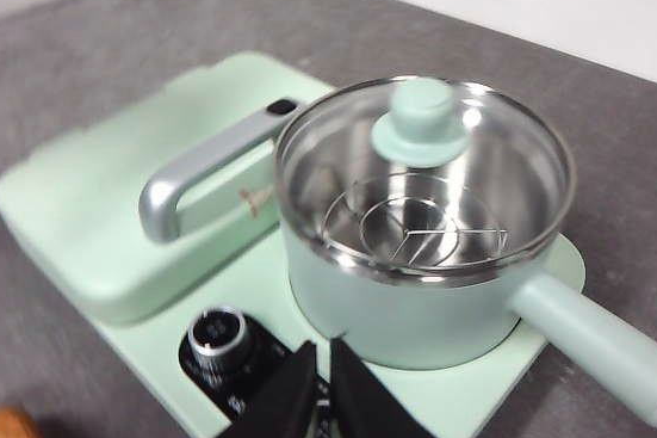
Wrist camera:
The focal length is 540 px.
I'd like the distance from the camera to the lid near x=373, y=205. Around 349 millimetres
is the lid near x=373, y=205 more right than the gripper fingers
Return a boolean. True
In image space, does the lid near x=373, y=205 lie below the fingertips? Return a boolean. False
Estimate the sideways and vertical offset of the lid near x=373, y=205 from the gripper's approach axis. 34 millimetres right, 41 millimetres down
